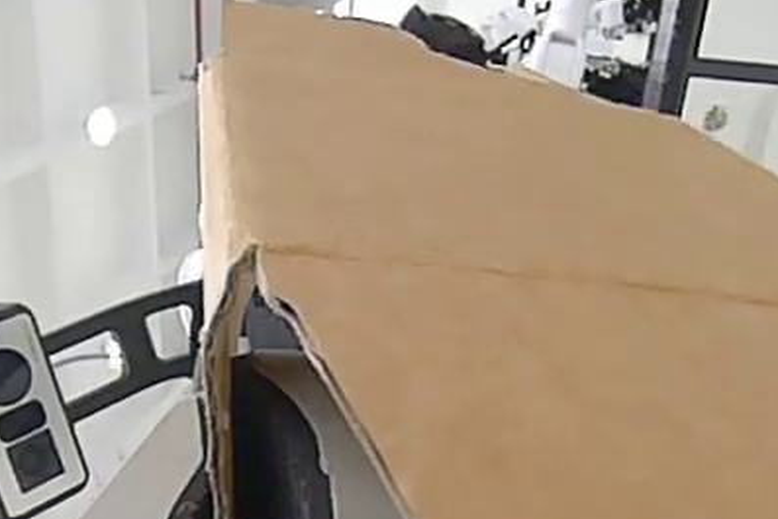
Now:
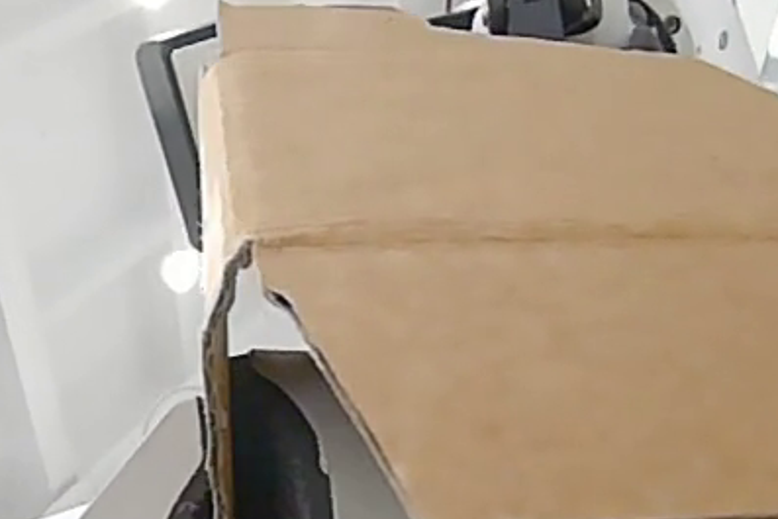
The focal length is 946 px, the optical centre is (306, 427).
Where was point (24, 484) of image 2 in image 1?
out of view
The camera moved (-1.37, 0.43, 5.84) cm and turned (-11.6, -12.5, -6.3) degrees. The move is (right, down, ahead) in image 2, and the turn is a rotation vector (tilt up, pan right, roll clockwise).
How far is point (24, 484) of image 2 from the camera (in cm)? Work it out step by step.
In image 1: out of view, so can't triangulate
Depth by eye: about 524.4 cm
